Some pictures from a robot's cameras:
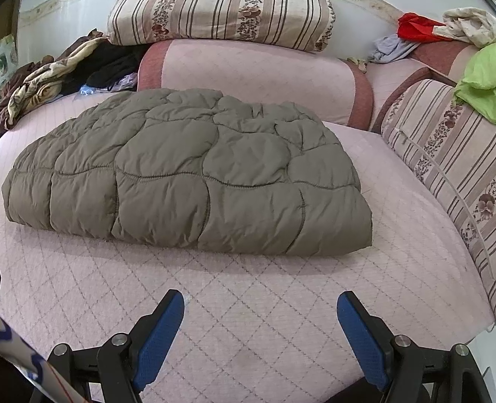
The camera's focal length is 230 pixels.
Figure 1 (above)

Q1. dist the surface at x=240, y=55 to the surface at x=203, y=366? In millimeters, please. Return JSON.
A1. {"estimate_mm": 758}

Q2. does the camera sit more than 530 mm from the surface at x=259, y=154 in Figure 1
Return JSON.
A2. {"estimate": false}

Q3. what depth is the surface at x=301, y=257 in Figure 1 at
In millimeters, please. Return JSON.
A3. {"estimate_mm": 279}

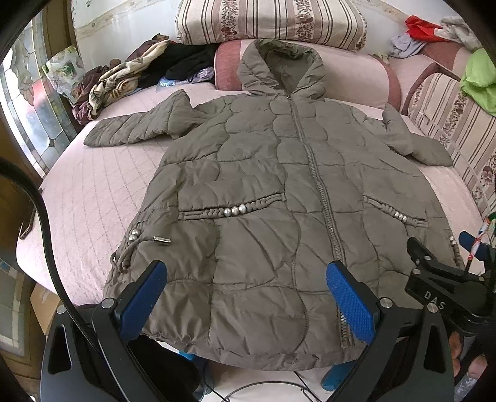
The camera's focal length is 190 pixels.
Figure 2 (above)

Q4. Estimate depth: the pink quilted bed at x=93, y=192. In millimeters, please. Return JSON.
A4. {"estimate_mm": 296}

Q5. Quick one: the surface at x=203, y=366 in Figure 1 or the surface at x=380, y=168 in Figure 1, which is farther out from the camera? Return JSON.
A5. {"estimate": "surface at x=380, y=168 in Figure 1"}

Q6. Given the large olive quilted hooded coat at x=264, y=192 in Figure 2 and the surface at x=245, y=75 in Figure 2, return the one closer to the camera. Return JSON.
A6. {"estimate": "large olive quilted hooded coat at x=264, y=192 in Figure 2"}

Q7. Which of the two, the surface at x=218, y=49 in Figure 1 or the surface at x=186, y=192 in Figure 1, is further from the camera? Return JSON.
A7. {"estimate": "surface at x=218, y=49 in Figure 1"}

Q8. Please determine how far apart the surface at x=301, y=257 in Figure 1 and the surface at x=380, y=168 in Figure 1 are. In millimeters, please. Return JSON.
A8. {"estimate_mm": 397}

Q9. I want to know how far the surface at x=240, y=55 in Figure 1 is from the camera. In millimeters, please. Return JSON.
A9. {"estimate_mm": 618}

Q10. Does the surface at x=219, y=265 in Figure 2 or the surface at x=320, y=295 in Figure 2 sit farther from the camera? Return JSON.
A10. {"estimate": "surface at x=219, y=265 in Figure 2"}

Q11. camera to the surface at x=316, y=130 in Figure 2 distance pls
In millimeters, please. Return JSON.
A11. {"estimate_mm": 377}

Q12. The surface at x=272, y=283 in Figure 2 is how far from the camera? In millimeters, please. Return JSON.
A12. {"estimate_mm": 179}

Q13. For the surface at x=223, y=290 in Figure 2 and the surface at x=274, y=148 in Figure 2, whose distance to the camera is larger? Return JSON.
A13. {"estimate": "surface at x=274, y=148 in Figure 2"}

